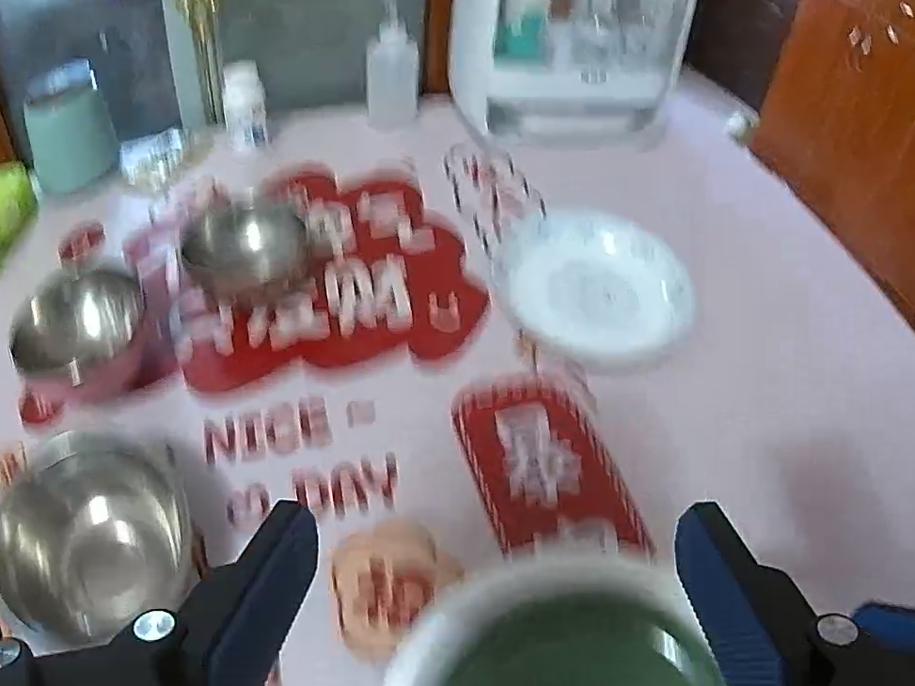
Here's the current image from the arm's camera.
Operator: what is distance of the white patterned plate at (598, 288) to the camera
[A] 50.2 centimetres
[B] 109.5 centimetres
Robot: A
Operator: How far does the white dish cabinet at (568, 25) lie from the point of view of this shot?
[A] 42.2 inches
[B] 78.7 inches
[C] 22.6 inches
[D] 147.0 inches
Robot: C
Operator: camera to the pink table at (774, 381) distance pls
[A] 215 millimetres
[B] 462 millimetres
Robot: B
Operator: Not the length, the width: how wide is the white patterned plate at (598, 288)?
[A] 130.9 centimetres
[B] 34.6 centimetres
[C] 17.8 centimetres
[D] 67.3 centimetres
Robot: C
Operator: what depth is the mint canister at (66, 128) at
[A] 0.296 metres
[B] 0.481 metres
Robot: B
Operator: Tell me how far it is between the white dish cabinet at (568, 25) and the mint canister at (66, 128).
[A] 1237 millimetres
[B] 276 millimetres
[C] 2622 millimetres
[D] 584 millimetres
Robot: D
